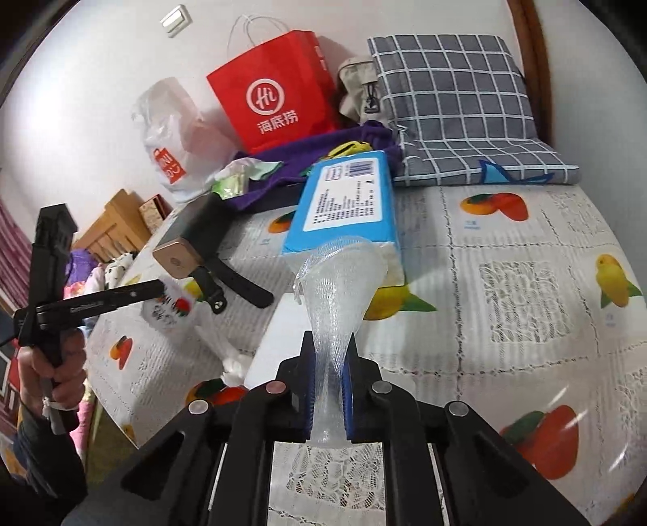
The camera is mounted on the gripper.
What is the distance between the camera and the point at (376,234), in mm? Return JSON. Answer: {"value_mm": 172}
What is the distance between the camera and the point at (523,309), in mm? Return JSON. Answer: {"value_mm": 148}
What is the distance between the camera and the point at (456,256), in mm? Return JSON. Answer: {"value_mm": 202}
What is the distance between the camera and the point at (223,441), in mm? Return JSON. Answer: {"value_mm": 61}
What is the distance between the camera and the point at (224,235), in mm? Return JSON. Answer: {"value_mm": 362}
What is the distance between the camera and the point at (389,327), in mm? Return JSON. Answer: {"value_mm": 181}
